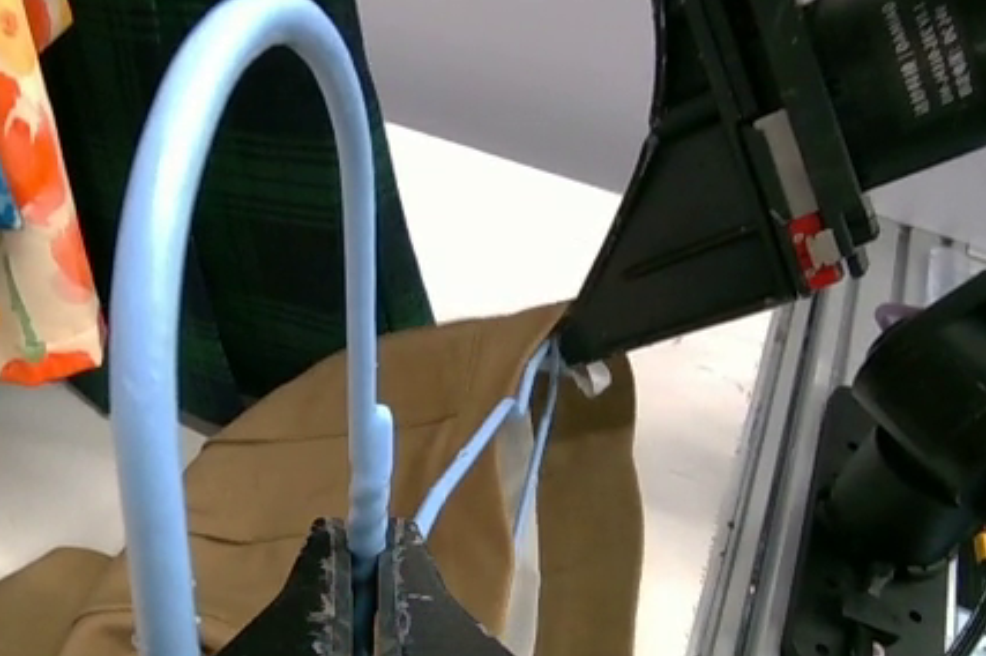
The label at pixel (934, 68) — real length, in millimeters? 26 mm or so.
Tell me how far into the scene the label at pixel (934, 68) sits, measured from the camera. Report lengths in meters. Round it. Roughly 0.23 m.
